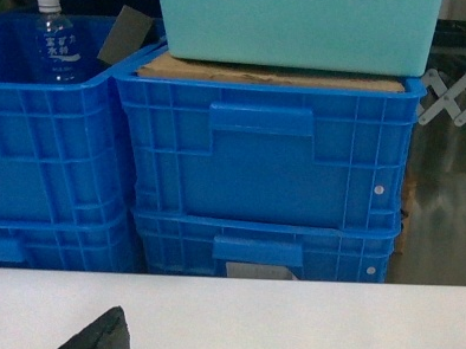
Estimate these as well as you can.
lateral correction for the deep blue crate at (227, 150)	Left.
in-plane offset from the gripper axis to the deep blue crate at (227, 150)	Left by 0.071 m, down by 0.119 m.
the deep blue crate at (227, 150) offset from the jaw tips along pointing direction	0.394 m.
